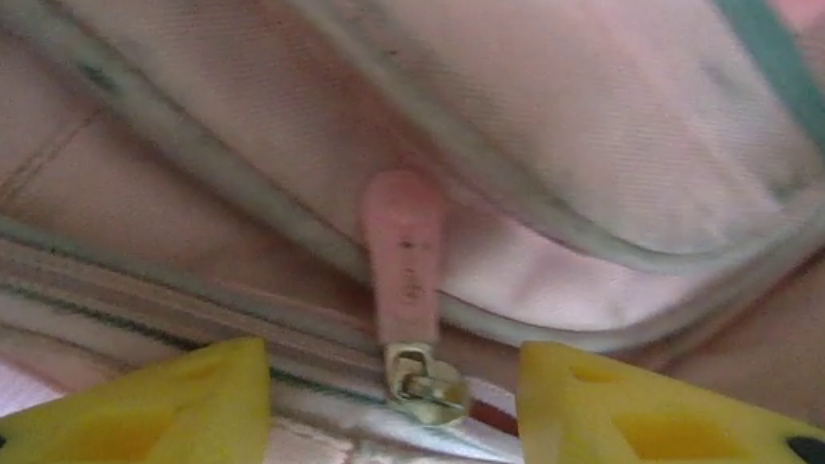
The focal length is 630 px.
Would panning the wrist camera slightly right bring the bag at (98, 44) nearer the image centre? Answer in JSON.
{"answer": "no"}
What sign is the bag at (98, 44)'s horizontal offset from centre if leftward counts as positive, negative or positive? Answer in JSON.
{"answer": "positive"}
